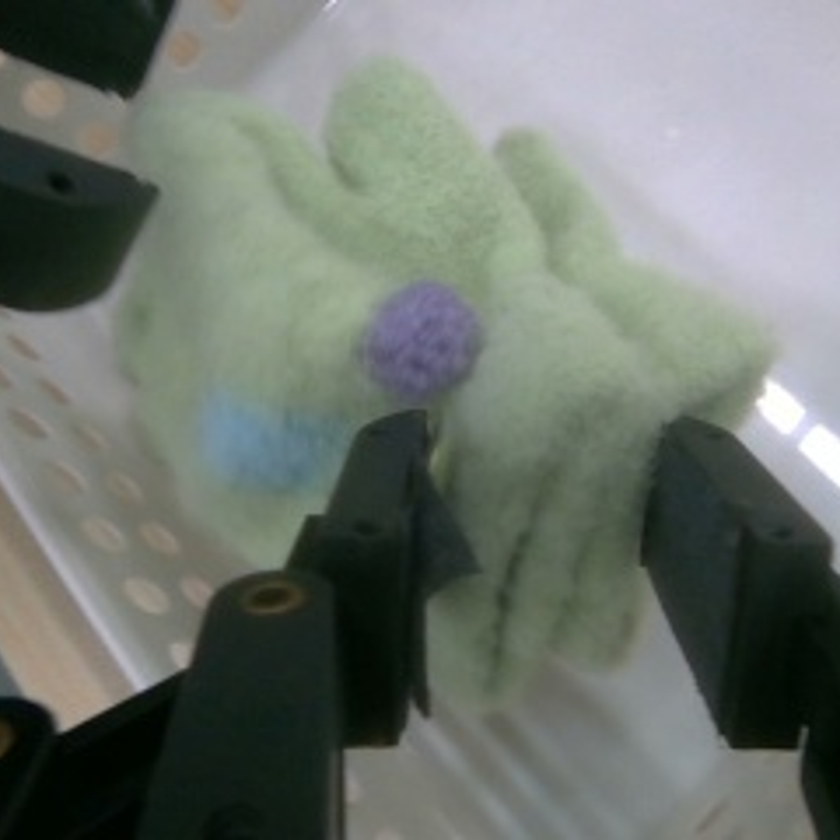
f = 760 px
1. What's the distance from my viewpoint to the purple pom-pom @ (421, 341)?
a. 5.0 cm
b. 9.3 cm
b.
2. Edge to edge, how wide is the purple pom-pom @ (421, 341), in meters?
0.013 m
